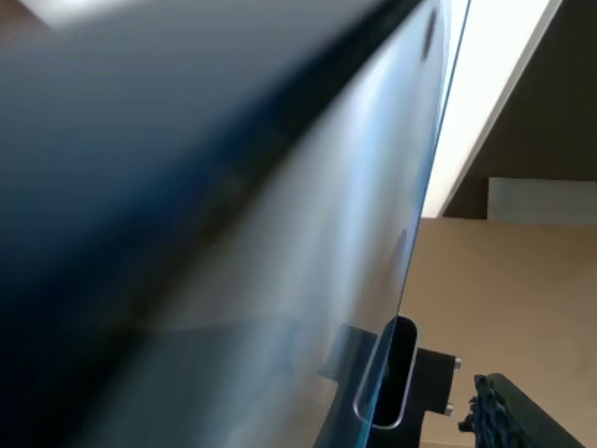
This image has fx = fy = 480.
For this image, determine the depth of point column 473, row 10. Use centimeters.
Around 30 centimeters.

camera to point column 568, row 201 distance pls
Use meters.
That's 2.65 meters.

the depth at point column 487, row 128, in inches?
I'd estimate 19 inches.

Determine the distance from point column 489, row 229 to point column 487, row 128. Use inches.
The distance is about 16 inches.

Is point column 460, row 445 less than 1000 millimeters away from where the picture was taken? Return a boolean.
true

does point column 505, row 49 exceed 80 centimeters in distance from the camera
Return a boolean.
false

